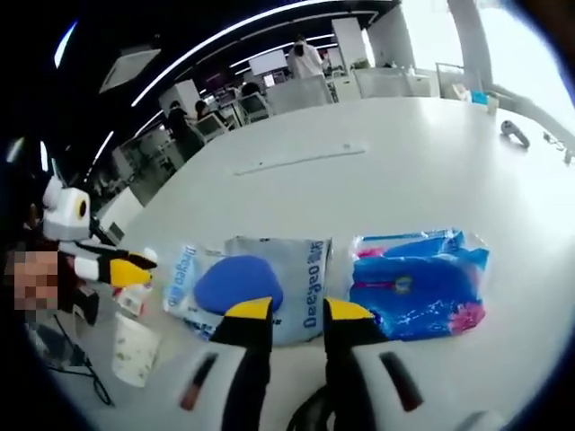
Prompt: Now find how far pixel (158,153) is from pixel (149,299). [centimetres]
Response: 476.1 centimetres

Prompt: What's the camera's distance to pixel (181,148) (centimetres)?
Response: 295.8 centimetres

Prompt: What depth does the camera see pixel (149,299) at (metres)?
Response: 0.216 metres

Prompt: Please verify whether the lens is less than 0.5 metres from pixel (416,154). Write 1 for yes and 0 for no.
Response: 1

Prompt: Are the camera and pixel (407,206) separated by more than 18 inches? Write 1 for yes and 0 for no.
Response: 0

